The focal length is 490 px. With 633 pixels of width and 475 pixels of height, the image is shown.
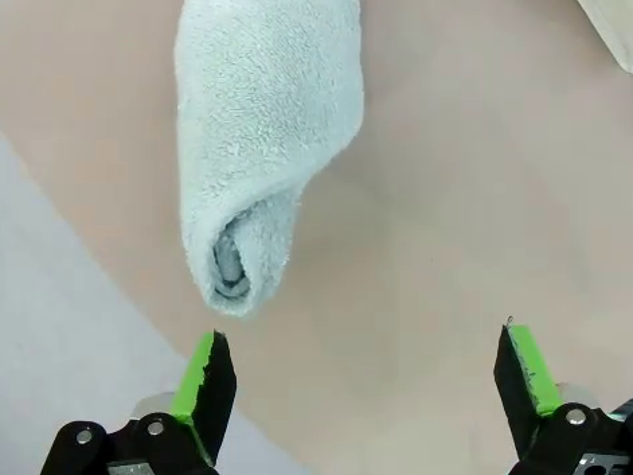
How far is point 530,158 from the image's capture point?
298mm

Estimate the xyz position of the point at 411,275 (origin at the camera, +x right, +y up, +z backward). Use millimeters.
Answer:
(66, -27, -335)

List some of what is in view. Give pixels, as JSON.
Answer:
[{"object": "sage-green cone towel", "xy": [266, 85]}]

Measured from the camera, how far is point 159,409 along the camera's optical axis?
0.109 meters

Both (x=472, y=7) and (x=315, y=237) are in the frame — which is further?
(x=315, y=237)

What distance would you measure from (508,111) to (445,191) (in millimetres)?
68

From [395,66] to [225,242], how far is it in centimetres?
20.5

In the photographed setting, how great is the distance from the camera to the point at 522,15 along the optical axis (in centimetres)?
26.5

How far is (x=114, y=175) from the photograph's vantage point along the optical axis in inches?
12.70

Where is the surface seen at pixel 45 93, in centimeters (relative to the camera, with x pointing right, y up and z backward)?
(-19.8, 10.0, -30.4)

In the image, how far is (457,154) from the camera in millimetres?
302

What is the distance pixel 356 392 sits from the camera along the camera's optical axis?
14.79 inches

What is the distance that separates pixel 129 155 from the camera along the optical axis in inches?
12.47

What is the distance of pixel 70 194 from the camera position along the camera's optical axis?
0.330 metres

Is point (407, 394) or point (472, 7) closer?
point (472, 7)

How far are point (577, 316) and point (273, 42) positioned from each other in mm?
312

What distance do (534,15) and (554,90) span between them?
0.168 ft
